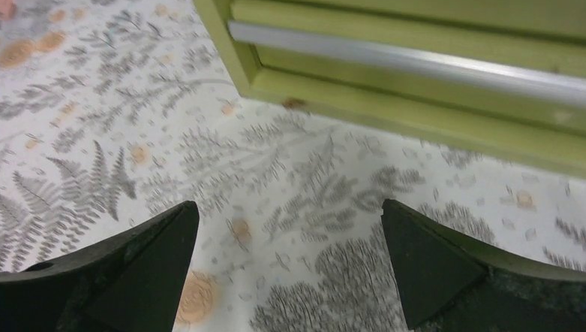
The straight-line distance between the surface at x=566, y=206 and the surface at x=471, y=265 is 16.0 centimeters.
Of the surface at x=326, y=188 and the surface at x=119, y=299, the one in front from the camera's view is the surface at x=119, y=299.
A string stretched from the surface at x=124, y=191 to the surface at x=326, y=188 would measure 15.1 centimeters.
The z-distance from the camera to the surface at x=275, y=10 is 18.0 centimeters.
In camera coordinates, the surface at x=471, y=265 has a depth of 7.7 centimeters.
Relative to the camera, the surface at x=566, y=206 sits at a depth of 18.7 centimeters.
